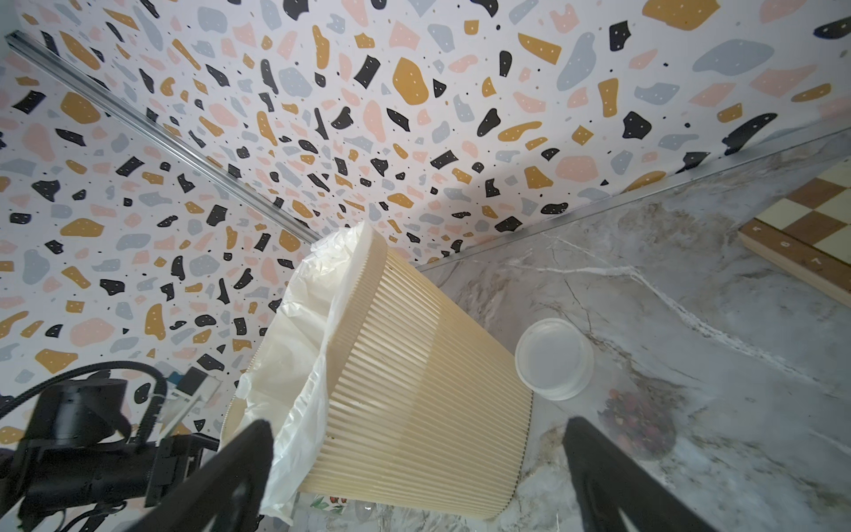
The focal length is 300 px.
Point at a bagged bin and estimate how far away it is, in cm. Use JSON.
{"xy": [391, 396], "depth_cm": 26.1}
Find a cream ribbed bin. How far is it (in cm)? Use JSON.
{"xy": [430, 411], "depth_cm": 28.7}
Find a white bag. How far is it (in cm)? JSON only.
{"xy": [282, 390], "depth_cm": 40.1}
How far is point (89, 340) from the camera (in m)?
0.616
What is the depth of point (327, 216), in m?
0.822
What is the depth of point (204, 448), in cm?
38.1
